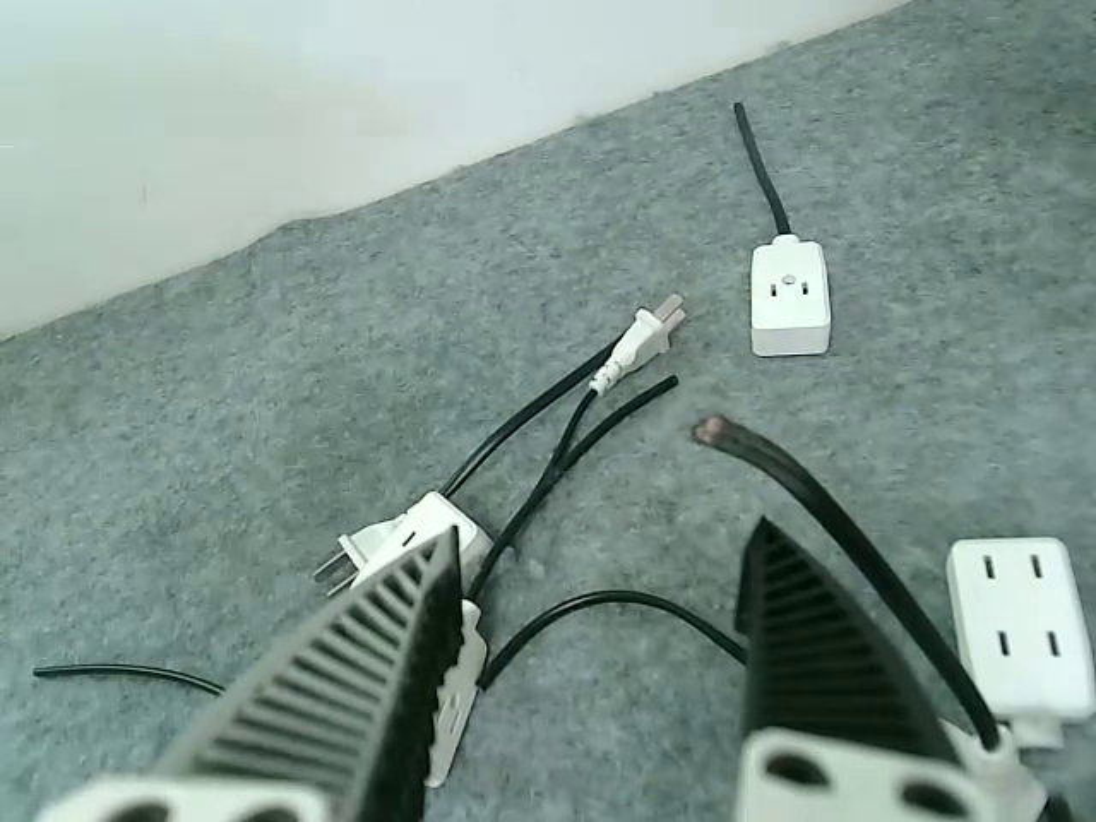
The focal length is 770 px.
Operator: What's the minimum gripper opening that fits around the white plug block seen at (790,286)? No need to be exact. Answer in a sentence.
Robot: The physical width of the white plug block seen at (790,286) comes out to 3 centimetres.
Operator: How far is the white plug block seen at (790,286) from me, looking through this camera? No need to be exact. Answer in a sentence.
Robot: The white plug block seen at (790,286) appears at a camera distance of 31 centimetres.
